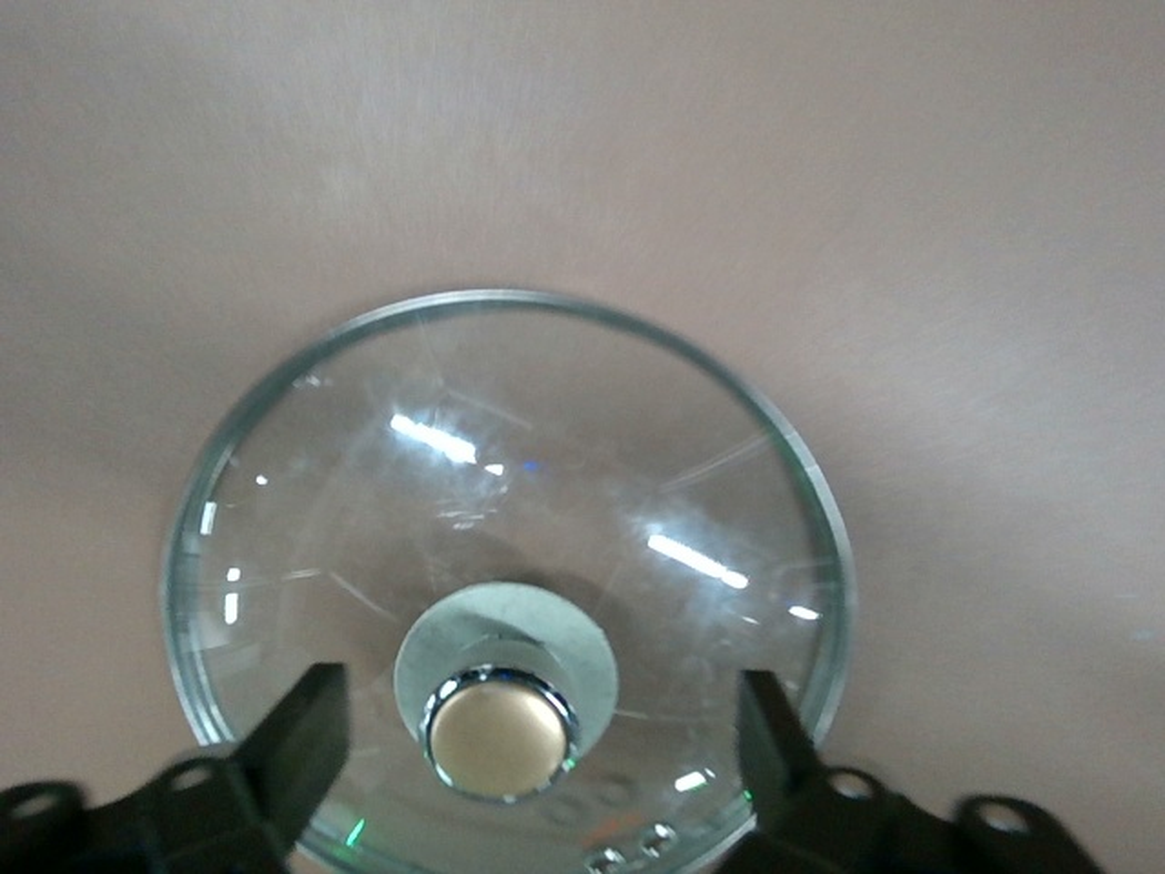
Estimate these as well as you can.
- the rounded metal knob est. width: 3.8 cm
- the rounded metal knob observed depth: 18.9 cm
